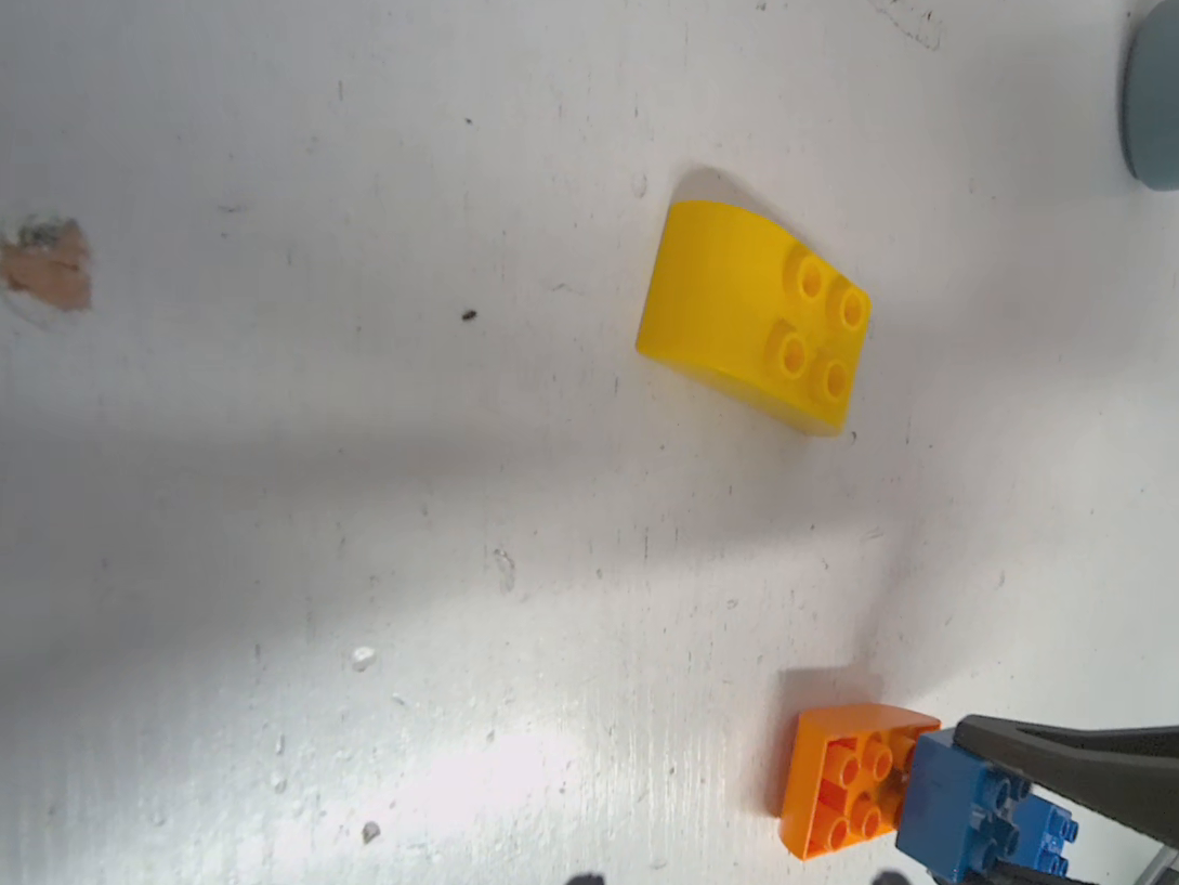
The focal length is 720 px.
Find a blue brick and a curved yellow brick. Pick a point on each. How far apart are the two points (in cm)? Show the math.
Blue brick: at (967, 818), depth ≈ 19.7 cm
Curved yellow brick: at (748, 311), depth ≈ 15.8 cm
Gap across the image ≈ 13.4 cm
Depth gap = 19.7 - 15.8 = 3.9 cm
Straight-line distance = sqrt(gap across the image^2 + depth gap^2) = sqrt(13.4^2 + 3.9^2) = 14.0 cm
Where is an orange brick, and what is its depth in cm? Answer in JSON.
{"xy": [837, 785], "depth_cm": 20.1}
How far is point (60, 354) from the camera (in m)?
0.096
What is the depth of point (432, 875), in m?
0.142
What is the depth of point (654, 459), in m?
0.169
